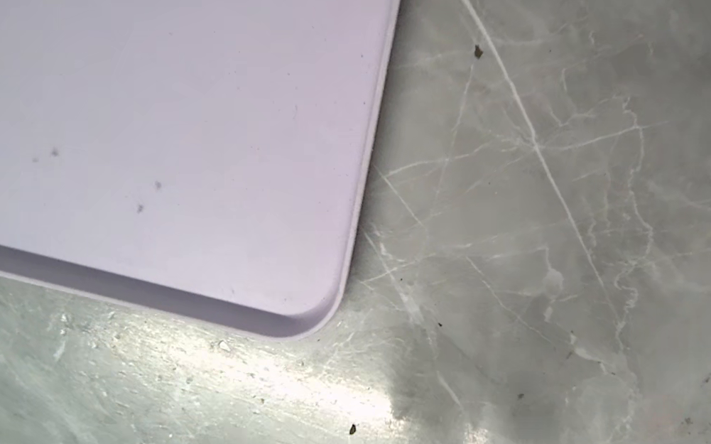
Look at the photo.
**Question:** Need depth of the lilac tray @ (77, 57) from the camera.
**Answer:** Approximately 25.6 cm

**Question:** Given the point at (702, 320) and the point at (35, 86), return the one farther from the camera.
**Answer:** The point at (35, 86)

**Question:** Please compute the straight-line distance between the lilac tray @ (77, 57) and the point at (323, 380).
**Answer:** Approximately 18.4 cm

